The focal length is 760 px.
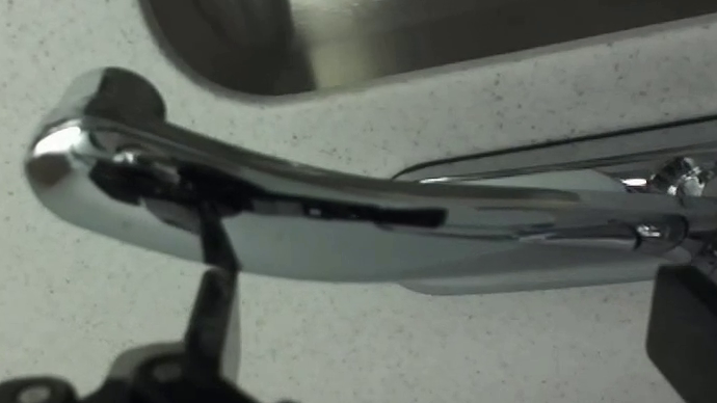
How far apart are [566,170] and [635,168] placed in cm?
2.3

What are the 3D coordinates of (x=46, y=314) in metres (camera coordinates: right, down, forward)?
(-0.145, 0.052, 0.343)

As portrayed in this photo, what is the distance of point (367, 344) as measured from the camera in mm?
348

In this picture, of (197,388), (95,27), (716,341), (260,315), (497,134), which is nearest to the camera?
(197,388)

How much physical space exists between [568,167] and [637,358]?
0.366 ft

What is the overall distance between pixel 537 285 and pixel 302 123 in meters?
0.114

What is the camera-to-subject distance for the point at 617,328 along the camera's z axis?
1.111 ft

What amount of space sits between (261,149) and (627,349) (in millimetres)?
183

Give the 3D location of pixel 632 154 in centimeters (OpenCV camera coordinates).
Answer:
(9.7, -1.7, 28.2)

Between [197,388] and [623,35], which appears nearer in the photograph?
[197,388]

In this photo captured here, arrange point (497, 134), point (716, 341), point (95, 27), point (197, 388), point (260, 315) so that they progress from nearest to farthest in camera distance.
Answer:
point (197, 388)
point (716, 341)
point (95, 27)
point (497, 134)
point (260, 315)

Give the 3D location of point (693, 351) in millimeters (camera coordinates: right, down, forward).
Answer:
(62, 28, 148)

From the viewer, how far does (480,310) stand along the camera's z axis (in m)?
0.336

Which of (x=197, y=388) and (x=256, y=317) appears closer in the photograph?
(x=197, y=388)

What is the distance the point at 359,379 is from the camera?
360mm

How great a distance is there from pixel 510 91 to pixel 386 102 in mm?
45

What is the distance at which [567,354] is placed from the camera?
0.347 meters

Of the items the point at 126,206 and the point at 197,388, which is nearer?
the point at 197,388

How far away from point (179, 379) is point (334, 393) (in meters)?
0.262

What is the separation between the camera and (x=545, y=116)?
0.287 meters

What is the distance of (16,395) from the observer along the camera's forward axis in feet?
0.339

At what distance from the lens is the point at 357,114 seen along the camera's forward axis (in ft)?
0.944

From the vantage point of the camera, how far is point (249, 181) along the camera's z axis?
150 mm
